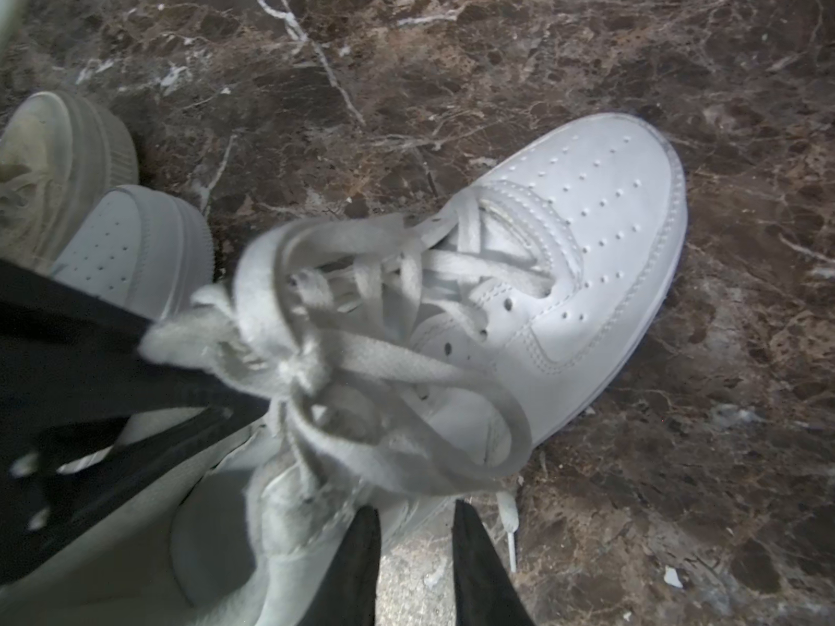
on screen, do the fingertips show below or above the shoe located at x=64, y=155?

below

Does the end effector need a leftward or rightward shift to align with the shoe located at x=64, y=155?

left

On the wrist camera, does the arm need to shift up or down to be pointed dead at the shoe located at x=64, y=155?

up

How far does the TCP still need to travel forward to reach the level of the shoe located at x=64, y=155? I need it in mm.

196

